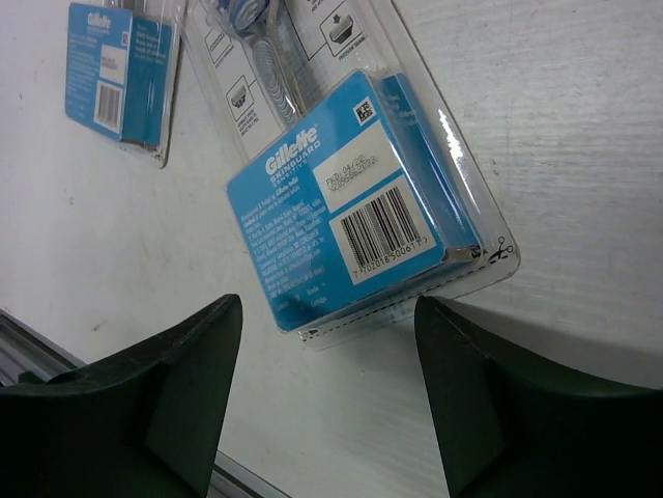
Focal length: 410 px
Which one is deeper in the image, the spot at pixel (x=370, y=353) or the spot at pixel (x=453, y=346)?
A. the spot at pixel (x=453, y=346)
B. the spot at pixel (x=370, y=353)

B. the spot at pixel (x=370, y=353)

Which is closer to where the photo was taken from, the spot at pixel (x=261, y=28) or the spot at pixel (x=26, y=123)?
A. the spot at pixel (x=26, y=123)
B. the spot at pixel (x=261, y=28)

B. the spot at pixel (x=261, y=28)

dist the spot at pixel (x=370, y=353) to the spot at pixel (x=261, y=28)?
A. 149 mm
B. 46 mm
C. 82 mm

A. 149 mm

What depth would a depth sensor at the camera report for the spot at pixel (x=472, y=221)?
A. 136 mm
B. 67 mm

A. 136 mm

